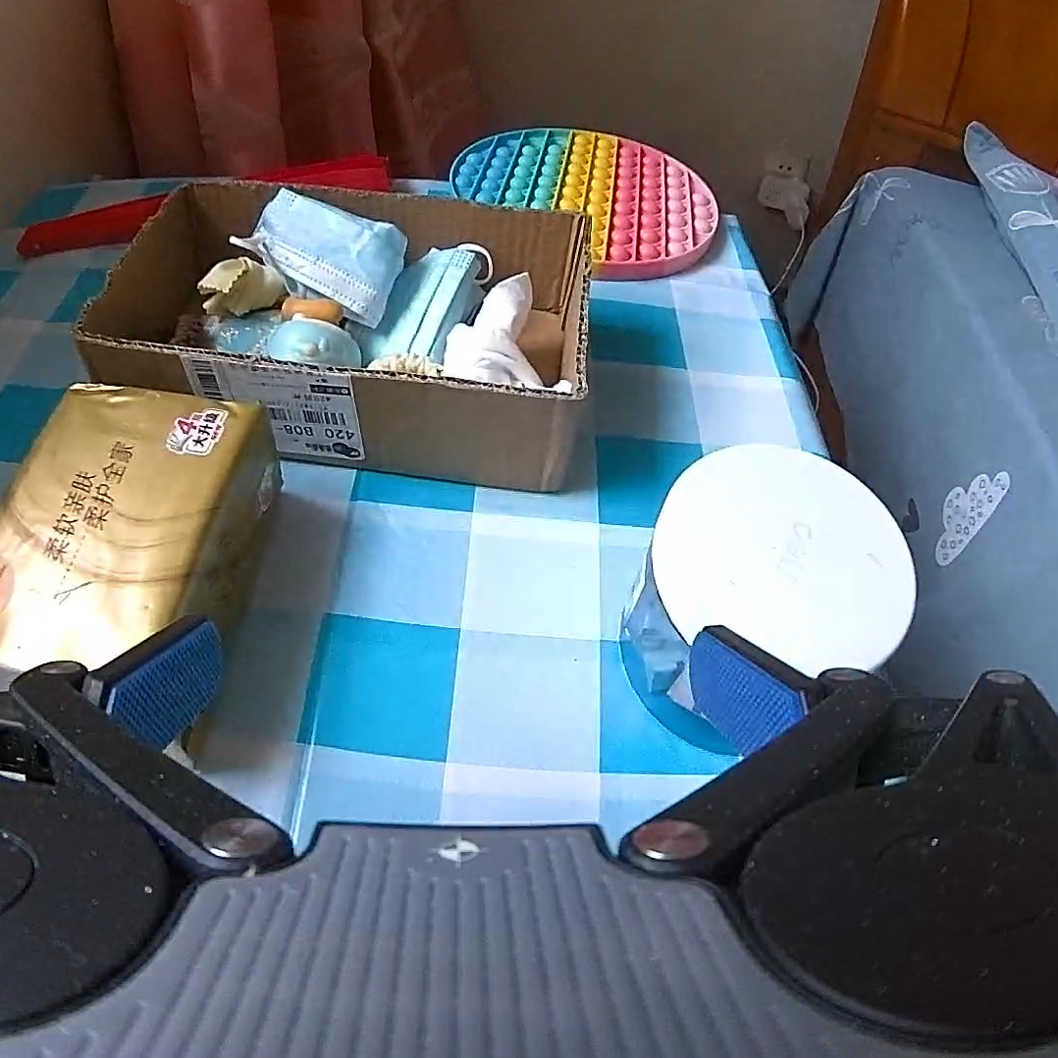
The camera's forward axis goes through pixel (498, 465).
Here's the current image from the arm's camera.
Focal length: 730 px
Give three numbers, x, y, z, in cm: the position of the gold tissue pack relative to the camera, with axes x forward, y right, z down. (23.8, -11.9, 2.4)
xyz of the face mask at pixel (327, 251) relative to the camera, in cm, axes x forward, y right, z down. (34.7, -6.8, -10.3)
